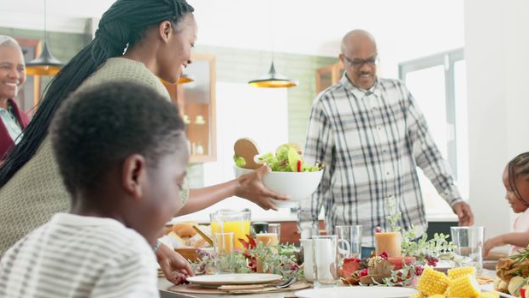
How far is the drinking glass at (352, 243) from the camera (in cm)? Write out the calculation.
Opposite edges: (348, 225), (348, 257)
Actual size ~ 8.3 cm
Size in the image = 257 - 225 = 32 px
Focal length ~ 790 px
Distance = focal length * actual size / size in the image = 790 * 8.3 / 32 = 204.9 cm
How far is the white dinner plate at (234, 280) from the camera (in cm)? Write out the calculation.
Opposite edges: (187, 281), (282, 277)
Actual size ~ 22.9 cm
Size in the image = sqrt((282 - 187)**2 + (281 - 277)**2) = 95 px
Distance = focal length * actual size / size in the image = 790 * 22.9 / 95 = 190.4 cm
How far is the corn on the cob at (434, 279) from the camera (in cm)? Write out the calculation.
Opposite edges: (417, 281), (449, 281)
Actual size ~ 5.5 cm
Size in the image = 449 - 417 = 32 px
Distance = focal length * actual size / size in the image = 790 * 5.5 / 32 = 135.8 cm
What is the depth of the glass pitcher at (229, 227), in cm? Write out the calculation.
Opposite edges: (211, 228), (251, 228)
Actual size ~ 11.6 cm
Size in the image = 251 - 211 = 40 px
Distance = focal length * actual size / size in the image = 790 * 11.6 / 40 = 229.1 cm
